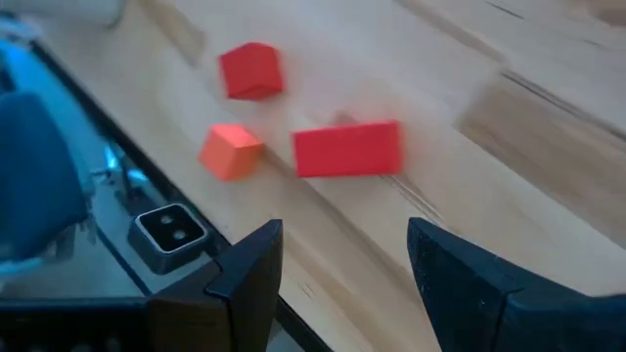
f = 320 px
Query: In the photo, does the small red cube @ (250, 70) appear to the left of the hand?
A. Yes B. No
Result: A
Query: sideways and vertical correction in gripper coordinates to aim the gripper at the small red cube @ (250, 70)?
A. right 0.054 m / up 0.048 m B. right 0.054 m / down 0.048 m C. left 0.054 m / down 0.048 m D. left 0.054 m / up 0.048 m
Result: D
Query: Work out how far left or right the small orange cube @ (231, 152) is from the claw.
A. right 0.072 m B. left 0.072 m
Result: B
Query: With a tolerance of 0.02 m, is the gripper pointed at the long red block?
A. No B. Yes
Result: B
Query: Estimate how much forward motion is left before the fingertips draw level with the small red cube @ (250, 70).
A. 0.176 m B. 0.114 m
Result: B
